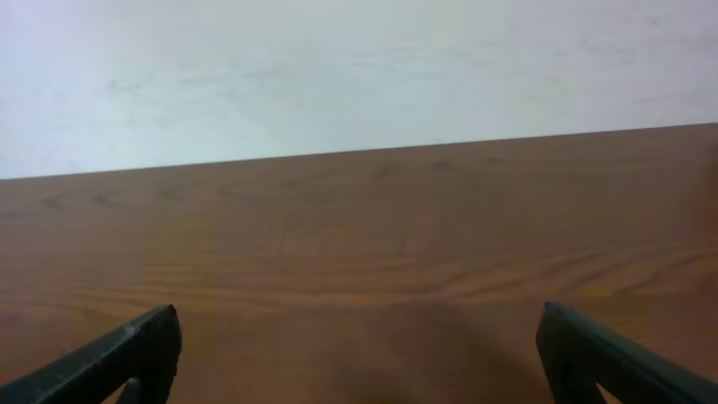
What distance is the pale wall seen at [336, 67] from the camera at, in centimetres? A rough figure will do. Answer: 56 centimetres
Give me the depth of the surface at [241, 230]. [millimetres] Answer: 447 millimetres
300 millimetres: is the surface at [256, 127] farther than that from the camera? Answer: yes
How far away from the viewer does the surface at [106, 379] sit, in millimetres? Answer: 69 millimetres
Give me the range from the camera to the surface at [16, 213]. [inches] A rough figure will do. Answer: 21 inches
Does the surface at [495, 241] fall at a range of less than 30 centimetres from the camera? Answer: no
